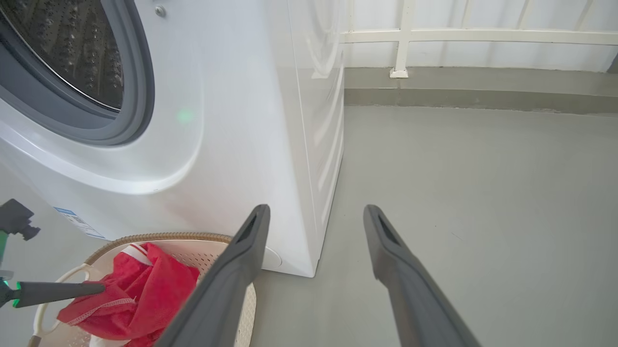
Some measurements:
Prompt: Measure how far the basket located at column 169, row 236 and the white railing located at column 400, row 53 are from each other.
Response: 112.6 centimeters

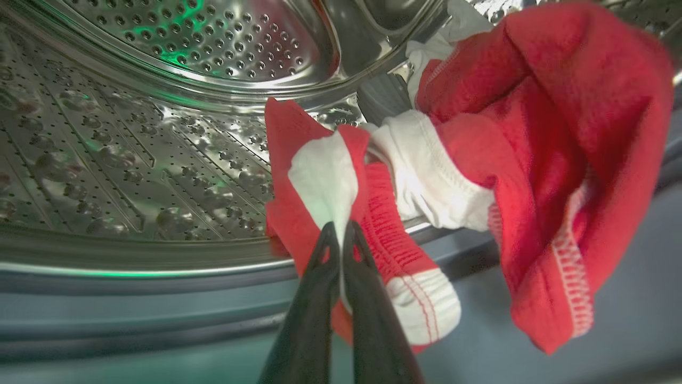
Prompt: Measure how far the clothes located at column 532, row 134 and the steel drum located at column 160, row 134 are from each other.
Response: 32.9 centimeters

